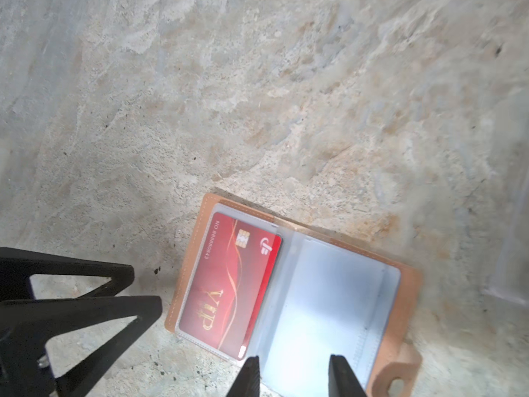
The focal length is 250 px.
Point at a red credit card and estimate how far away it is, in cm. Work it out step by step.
Position in the image: (236, 262)
Edges: (208, 345), (248, 224)
Apparent size = √((248 - 208)² + (345 - 224)²) = 127 px
True size ≈ 8.8 cm
Distance from the camera = focal length · true size / apparent size = 250 · 8.8 / 127 = 17.3 cm
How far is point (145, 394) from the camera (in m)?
0.204
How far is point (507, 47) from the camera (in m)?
0.149
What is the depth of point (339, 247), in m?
0.167
